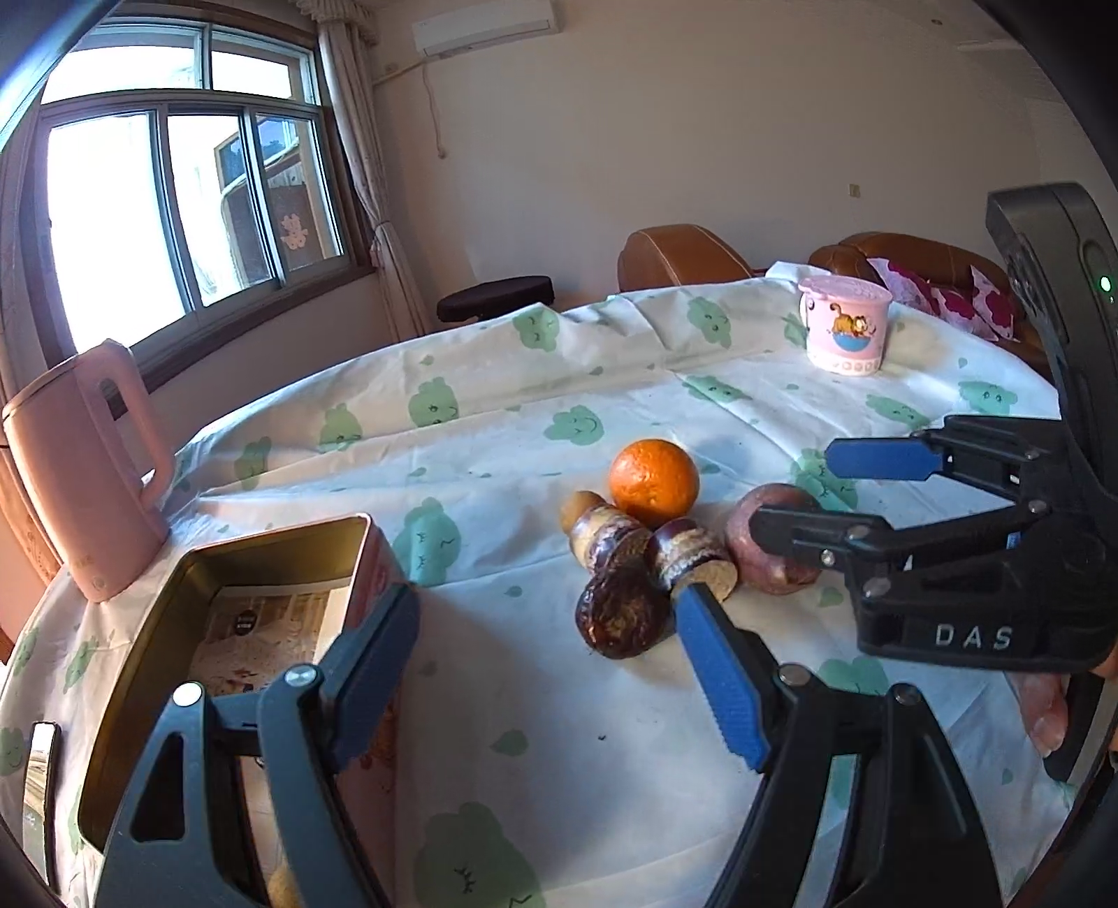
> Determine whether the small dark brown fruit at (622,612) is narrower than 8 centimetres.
yep
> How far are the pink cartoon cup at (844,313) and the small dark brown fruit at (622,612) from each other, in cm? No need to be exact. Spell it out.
thirty-five centimetres
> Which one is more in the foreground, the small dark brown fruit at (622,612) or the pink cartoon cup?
the small dark brown fruit
